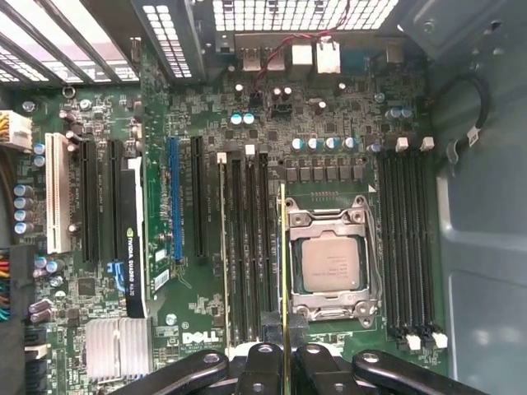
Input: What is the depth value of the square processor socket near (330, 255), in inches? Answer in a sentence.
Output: The z-distance from the camera to the square processor socket near (330, 255) is 10 inches.
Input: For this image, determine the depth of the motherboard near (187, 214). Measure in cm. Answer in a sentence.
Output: Along the camera's viewing axis, the motherboard near (187, 214) is 25 centimeters out.
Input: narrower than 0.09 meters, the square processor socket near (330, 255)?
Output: Yes
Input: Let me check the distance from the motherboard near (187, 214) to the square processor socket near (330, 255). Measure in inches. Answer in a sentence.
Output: A string stretched from the motherboard near (187, 214) to the square processor socket near (330, 255) would measure 4 inches.
